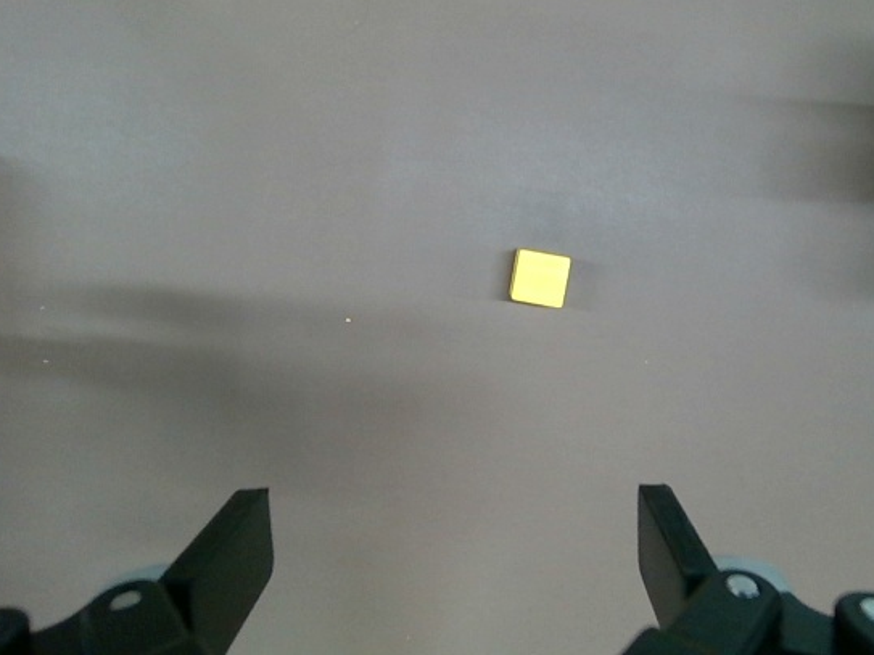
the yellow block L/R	right
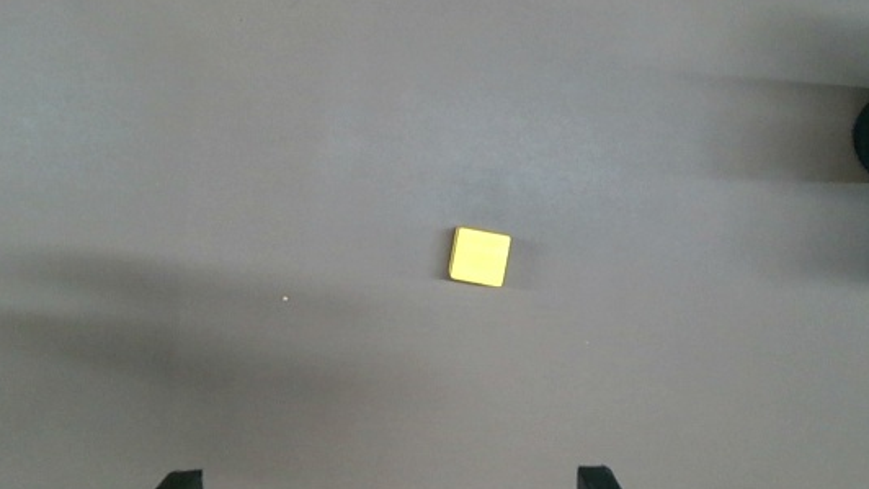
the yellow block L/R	right
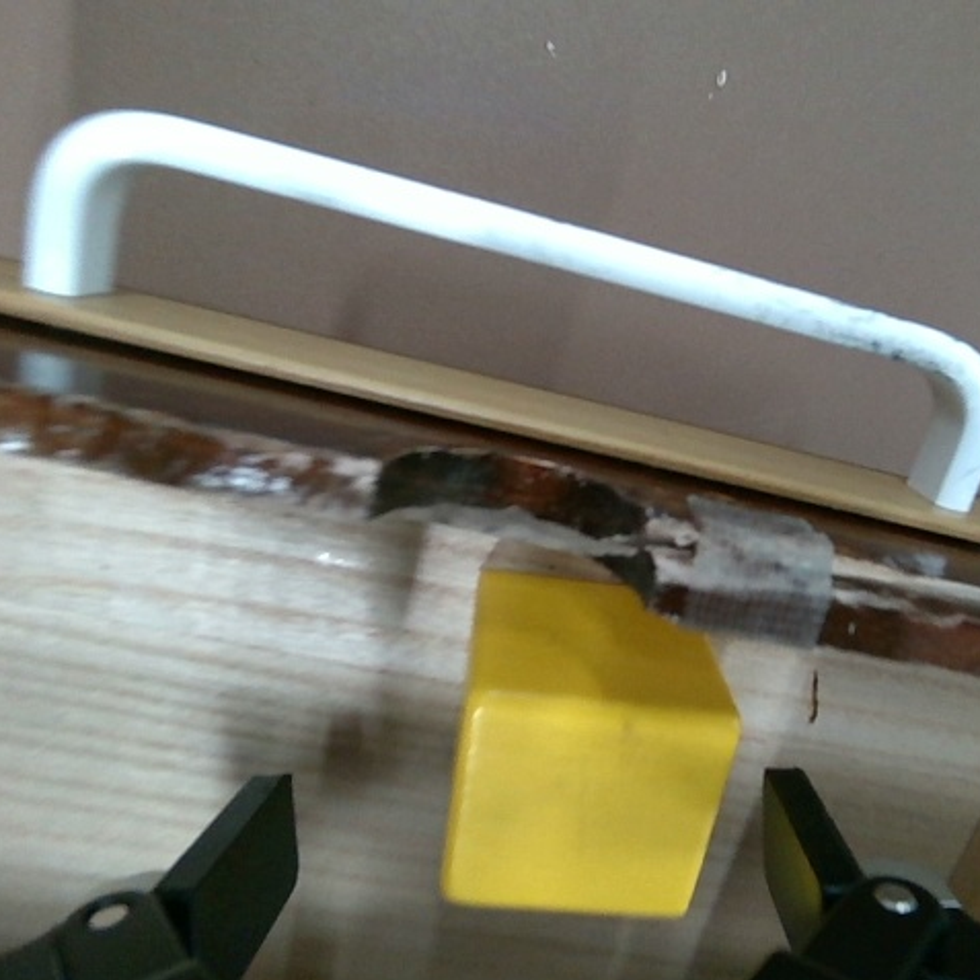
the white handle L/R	left
